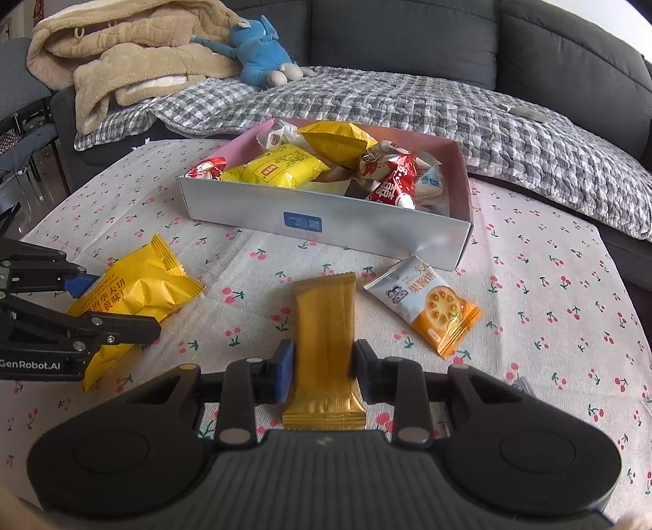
i need the depth for the gold bar packet at 326,338
(in millimeters) Answer in a sentence.
Answer:
It's 133 millimeters away.
I need to know which is nearer the camera, the beige blanket at 135,61 or the point at 146,363. Answer in a sentence.
Answer:
That's the point at 146,363.
Which is more close to camera, the point at 545,188 or the point at 474,285? Tell me briefly.
Answer:
The point at 474,285, I think.
Say how far the gold bar packet at 326,338 is from the beige blanket at 135,61. (in millimeters) Answer in a sentence.
Answer:
My estimate is 854 millimeters.
Less than 500 millimeters from the camera: is that where the point at 439,252 is?
Answer:
Yes.
